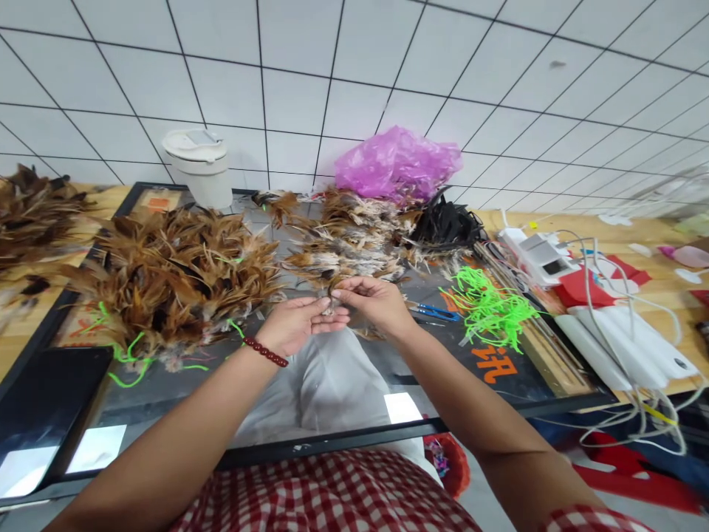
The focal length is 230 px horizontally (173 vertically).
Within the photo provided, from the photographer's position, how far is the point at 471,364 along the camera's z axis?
1.264ft

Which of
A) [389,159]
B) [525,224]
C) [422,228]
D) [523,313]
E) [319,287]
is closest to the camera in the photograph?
[319,287]

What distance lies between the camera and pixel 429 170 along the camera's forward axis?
0.500 meters

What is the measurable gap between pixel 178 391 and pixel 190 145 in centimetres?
44.4

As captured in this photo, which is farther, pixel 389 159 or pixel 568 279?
pixel 568 279

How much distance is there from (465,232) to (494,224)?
0.728 ft

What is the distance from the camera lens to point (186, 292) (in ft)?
0.945

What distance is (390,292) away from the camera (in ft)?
1.034

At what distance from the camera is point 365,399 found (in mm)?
412

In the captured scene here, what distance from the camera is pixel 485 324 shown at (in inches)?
16.72

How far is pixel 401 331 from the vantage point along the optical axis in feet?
0.971

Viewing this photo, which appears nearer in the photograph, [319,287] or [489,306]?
[319,287]

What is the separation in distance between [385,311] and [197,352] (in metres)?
0.245

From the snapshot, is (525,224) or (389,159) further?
(525,224)

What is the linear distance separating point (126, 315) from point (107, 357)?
67 mm

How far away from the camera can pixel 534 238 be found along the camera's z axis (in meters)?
0.598

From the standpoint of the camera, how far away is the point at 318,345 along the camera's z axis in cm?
46.6

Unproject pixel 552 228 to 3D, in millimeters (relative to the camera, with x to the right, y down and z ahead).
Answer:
(606, -154, 796)

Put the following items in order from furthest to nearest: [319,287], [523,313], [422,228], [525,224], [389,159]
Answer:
[525,224], [422,228], [523,313], [389,159], [319,287]

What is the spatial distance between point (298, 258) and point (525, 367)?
441mm

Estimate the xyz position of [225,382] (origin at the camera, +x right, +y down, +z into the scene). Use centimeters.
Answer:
(-13.1, 15.7, 22.1)

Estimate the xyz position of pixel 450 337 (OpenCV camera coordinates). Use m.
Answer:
(0.157, 0.156, 0.404)

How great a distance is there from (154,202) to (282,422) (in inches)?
24.00
